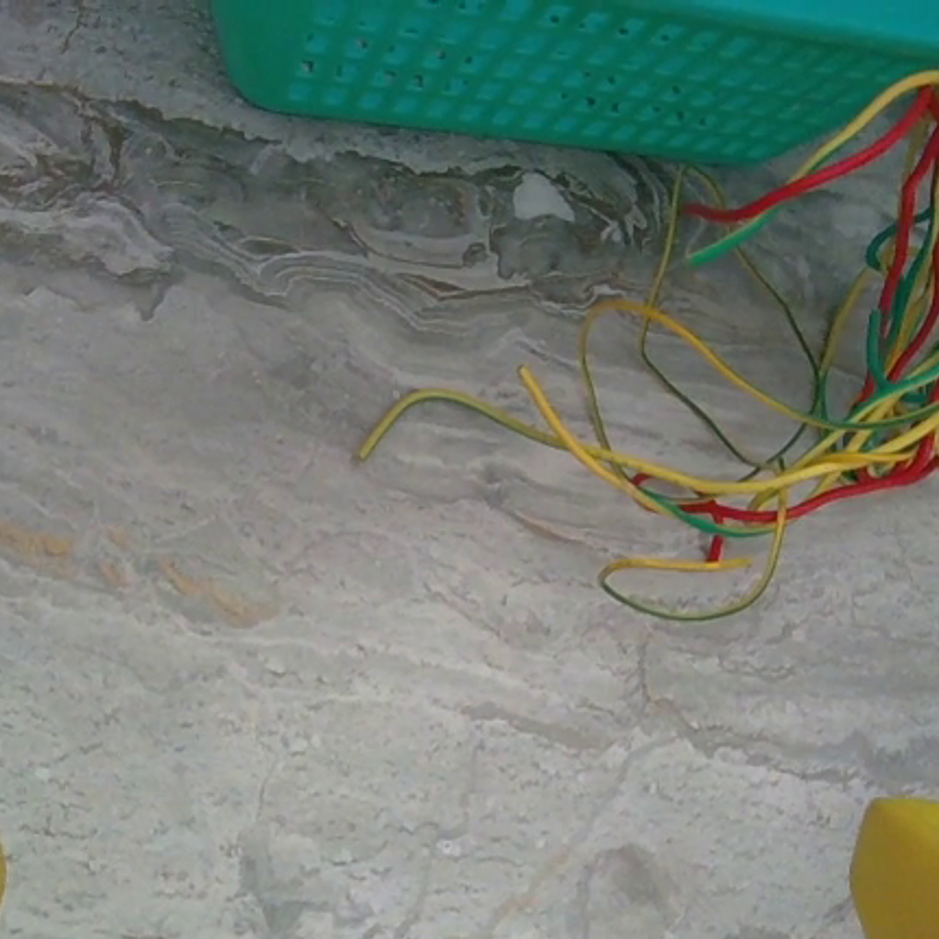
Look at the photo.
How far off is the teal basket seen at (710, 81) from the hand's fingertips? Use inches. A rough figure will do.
Approx. 9 in
